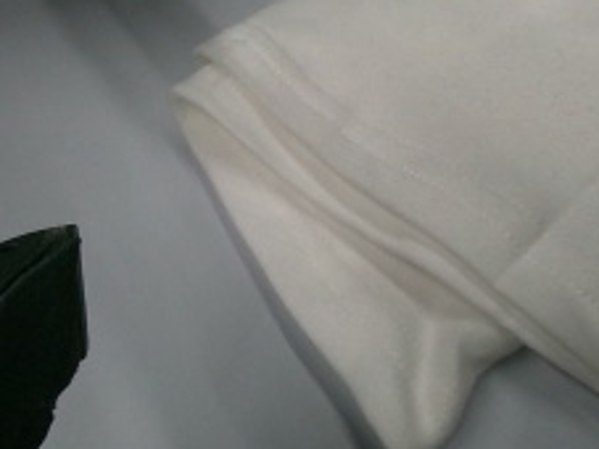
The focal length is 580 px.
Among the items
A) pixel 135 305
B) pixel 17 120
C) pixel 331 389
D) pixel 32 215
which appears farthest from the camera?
pixel 17 120

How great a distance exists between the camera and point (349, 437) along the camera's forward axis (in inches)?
4.80

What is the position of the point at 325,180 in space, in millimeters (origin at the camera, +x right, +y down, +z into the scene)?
(6, -11, 138)

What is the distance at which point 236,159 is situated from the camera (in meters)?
0.152

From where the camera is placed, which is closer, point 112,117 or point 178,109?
point 178,109

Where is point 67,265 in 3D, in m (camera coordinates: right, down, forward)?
(-0.029, 0.005, 0.072)

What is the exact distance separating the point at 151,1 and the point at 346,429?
166 millimetres

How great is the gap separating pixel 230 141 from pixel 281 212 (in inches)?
0.95

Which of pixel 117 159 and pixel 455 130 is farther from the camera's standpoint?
pixel 117 159

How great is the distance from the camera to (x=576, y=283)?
0.111 metres

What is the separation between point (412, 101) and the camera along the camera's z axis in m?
0.139

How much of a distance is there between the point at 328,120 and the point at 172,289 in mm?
58

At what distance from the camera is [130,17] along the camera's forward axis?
0.207 metres

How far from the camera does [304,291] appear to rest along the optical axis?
132mm

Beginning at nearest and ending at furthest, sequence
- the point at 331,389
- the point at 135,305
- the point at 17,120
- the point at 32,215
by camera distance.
the point at 331,389 < the point at 135,305 < the point at 32,215 < the point at 17,120

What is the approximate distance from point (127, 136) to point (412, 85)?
0.090m

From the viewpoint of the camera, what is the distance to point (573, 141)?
0.122 meters

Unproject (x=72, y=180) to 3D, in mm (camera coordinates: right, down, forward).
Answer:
(-69, -13, 174)

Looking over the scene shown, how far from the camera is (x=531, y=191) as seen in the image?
4.71 inches

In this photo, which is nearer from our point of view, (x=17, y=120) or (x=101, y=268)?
(x=101, y=268)

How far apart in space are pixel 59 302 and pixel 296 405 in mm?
71

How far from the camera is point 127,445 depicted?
0.430ft
